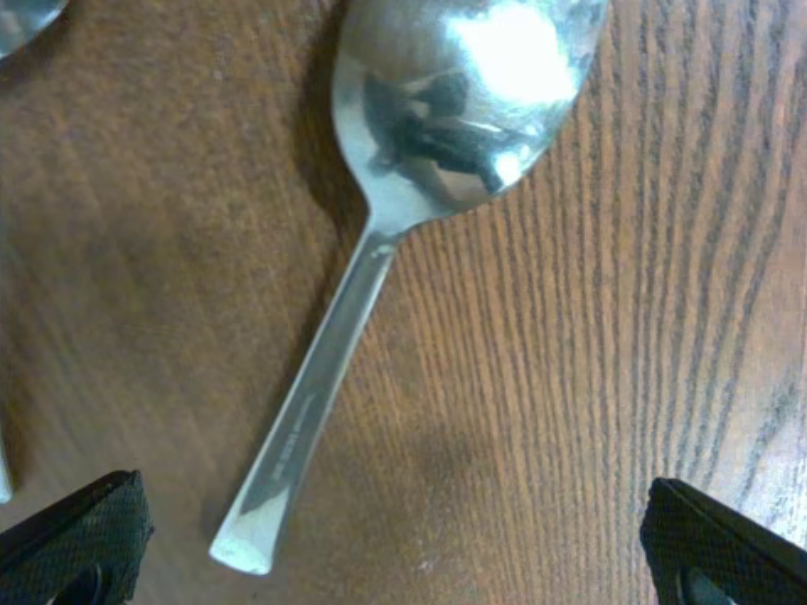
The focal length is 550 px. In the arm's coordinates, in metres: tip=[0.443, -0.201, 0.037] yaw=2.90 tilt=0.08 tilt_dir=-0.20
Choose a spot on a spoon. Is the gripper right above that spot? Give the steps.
Spoon: at (361, 321)
Where the gripper would land: (406, 371)
Offset right in the image ≈ -0.011 m
Offset up in the image ≈ 0.014 m
Image right, in the arm's axes = (cos(yaw), sin(yaw)) = (cos(2.90), sin(2.90)) = (-0.971, 0.239)
Image up, in the arm's axes = (-sin(yaw), cos(yaw)) = (-0.239, -0.971)
Move = offset right × image right + offset up × image up = -0.011 × (-0.971, 0.239) + 0.014 × (-0.239, -0.971) = (0.007, -0.016) m
Target = tip + move = (0.443, -0.201) + (0.007, -0.016) = (0.450, -0.217) m
Length of the move = √(0.007² + (-0.016)²) = 0.017 m
Lined up (within 0.02 m)? 0.017 < 0.02, so yes
